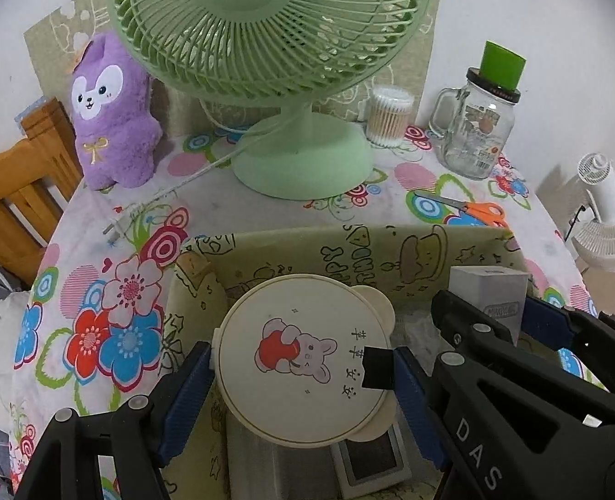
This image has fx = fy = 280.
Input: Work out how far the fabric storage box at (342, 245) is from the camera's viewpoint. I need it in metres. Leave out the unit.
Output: 0.142
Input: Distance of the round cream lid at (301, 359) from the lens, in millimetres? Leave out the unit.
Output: 104
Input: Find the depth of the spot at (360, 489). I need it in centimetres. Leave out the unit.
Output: 11.5
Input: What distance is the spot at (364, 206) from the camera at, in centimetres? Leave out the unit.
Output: 28.7
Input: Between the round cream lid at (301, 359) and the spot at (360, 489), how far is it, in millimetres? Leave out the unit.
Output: 98
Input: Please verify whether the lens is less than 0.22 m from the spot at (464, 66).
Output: No
